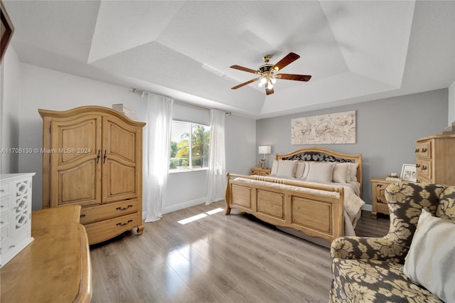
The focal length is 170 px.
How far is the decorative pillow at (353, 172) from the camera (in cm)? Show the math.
Endpoints: (353, 163), (352, 181)
True size ≈ 37.6 cm
Size in the image = √((353 − 352)² + (181 − 163)²) = 18 px
Depth = focal length × true size ÷ size in the image = 170 × 37.6 ÷ 18 = 355.1 cm
